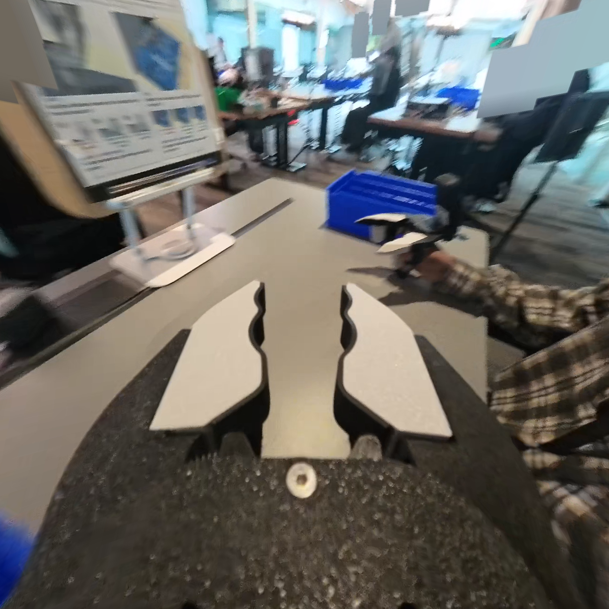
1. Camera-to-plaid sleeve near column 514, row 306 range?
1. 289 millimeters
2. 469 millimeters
2.
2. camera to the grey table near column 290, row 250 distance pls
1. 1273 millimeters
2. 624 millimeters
2.
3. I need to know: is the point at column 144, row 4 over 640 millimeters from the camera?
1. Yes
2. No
2.
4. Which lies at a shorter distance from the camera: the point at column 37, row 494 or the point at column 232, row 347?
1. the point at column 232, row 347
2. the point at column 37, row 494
1.
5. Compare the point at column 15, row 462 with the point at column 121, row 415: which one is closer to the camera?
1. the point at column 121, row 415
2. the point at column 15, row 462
1.
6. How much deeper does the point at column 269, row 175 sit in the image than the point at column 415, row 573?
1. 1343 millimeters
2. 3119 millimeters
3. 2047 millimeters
2.
